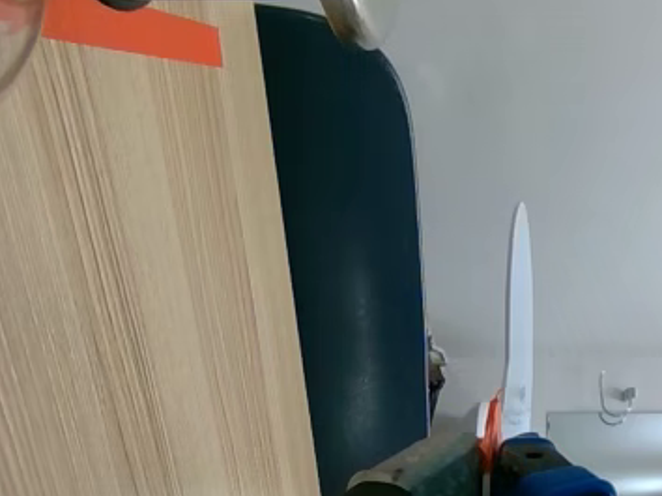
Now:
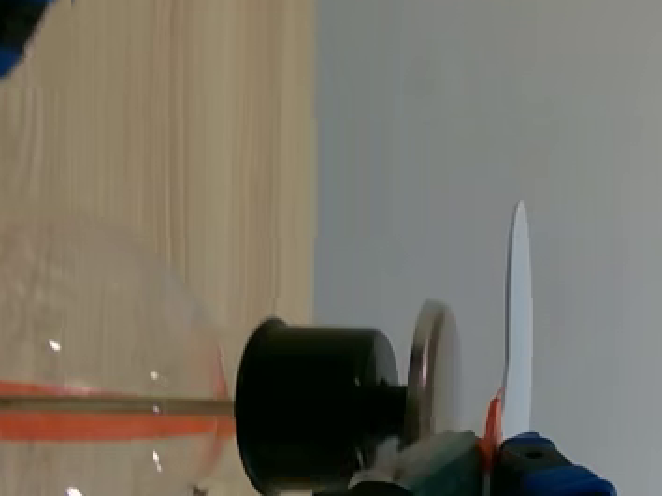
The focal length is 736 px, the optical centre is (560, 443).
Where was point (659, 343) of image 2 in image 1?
out of view
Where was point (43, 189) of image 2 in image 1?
out of view
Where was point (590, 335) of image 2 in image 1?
out of view
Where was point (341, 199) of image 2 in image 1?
out of view
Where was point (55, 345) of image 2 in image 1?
out of view
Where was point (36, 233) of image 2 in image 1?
out of view
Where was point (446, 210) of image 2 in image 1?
out of view
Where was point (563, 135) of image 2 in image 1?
out of view
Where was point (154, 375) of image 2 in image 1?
out of view
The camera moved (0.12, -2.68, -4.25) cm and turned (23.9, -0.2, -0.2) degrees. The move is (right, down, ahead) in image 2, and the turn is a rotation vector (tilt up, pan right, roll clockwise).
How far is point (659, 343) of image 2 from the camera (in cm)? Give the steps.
Match in image 1: out of view, so can't triangulate
Depth ≈ 129.6 cm
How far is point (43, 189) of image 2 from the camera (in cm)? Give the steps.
Match in image 1: out of view, so can't triangulate
Depth ≈ 25.4 cm
